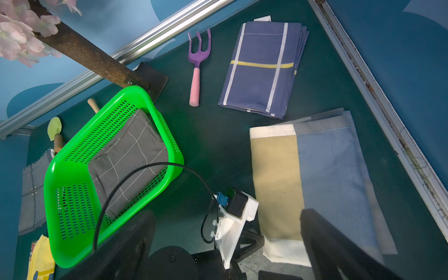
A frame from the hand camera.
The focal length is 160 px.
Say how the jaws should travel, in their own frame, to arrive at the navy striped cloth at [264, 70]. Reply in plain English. The TCP reaches the navy striped cloth at [264, 70] after a tool-frame translation of 3.8 in to the right, 1.9 in up and 13.5 in forward.
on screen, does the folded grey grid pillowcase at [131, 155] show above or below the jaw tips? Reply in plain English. In the frame, the folded grey grid pillowcase at [131, 155] is above the jaw tips.
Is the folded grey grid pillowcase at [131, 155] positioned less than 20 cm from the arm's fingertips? nope
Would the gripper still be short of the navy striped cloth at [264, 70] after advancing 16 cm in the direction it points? yep
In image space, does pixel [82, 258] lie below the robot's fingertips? Yep.
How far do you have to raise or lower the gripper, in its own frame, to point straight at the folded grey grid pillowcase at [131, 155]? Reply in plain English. In the end effector's frame, the vertical correction needed to align with the folded grey grid pillowcase at [131, 155] is 6.2 in down.
